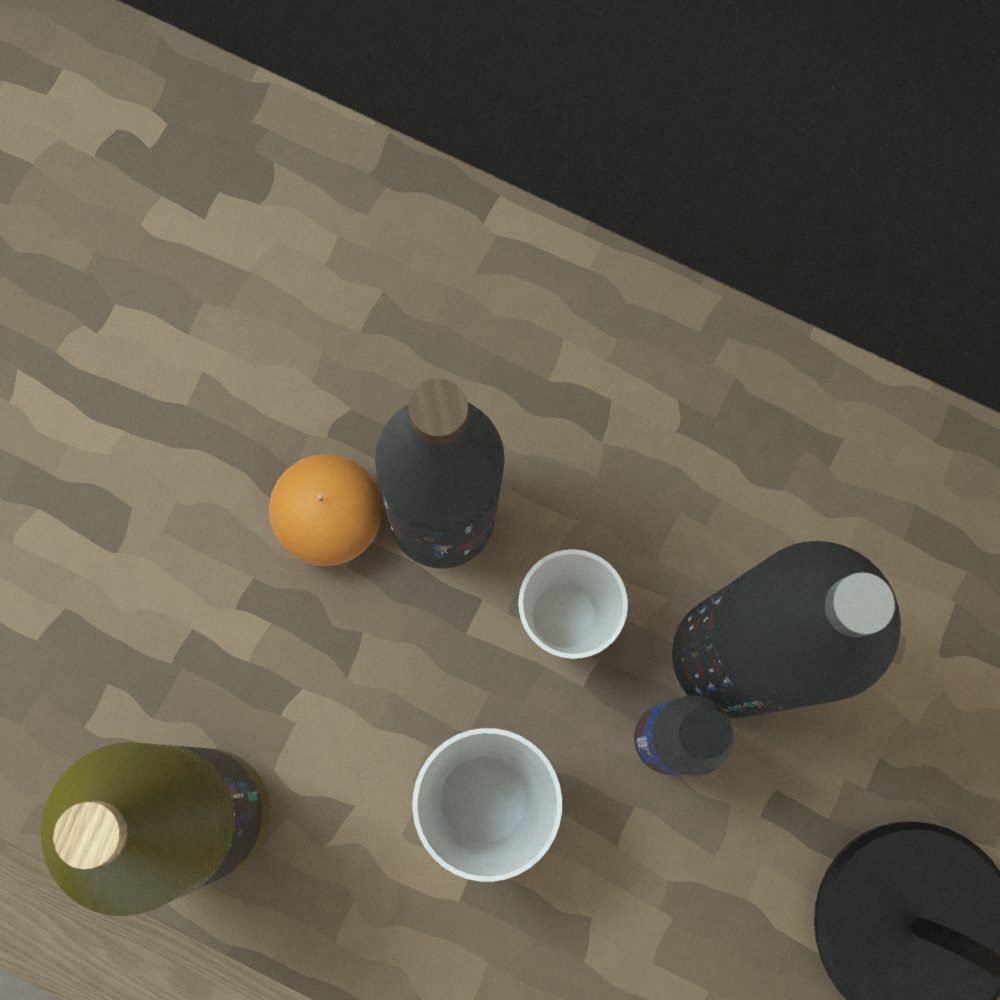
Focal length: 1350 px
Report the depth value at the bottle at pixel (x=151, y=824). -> The bottle at pixel (x=151, y=824) has a depth from the camera of 662 mm.
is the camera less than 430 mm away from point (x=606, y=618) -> No.
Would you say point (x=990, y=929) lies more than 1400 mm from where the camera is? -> No.
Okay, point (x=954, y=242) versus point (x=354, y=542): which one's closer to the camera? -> In the comparison between point (x=954, y=242) and point (x=354, y=542), the closer to the camera is point (x=354, y=542).
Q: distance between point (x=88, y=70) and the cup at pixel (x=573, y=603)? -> The vector from point (x=88, y=70) to the cup at pixel (x=573, y=603) has a length of 549 mm.
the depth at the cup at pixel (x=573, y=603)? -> The camera's distance to the cup at pixel (x=573, y=603) comes out to 962 mm.
